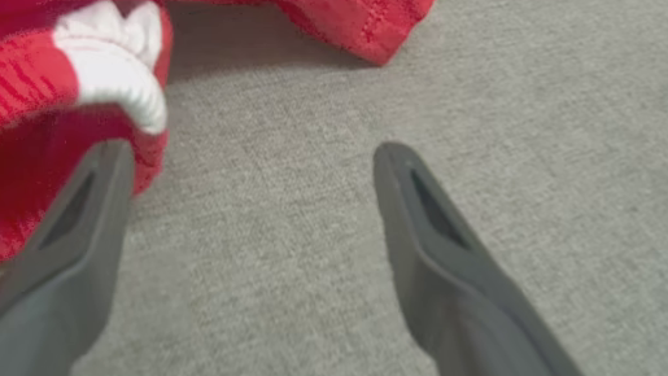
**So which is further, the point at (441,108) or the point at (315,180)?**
The point at (441,108)

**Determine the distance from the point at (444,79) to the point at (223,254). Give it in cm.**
9.5 cm

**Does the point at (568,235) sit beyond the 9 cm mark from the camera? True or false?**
True

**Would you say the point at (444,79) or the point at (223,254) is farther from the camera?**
The point at (444,79)

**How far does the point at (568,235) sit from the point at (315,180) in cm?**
6.9 cm

